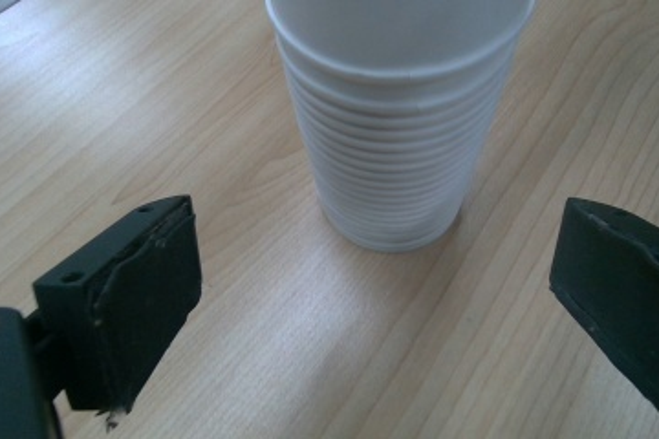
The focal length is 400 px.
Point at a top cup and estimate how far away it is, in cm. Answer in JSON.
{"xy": [376, 41], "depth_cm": 9.2}
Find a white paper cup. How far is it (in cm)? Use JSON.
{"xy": [398, 64], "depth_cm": 9.7}
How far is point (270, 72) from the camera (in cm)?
24.8
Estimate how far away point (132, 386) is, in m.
0.070
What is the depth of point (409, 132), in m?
0.114
